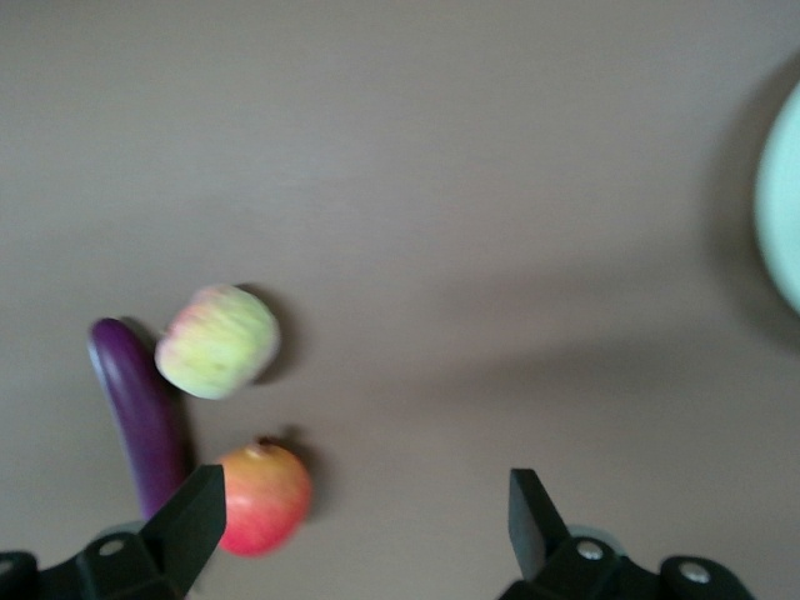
Compute the distance from the fingertips to the red fruit. In m, please. Just the number.
Answer: 0.208
What left-right shift would put the TCP in line with the pale yellow-green peach, in m?
Answer: 0.106 left
How far should the end effector advance along its axis to be level with the pale yellow-green peach, in m? Just the number.
Answer: 0.154
Which way, up or down in its own camera frame, should the end effector shift to point directly at the pale yellow-green peach?
Answer: up
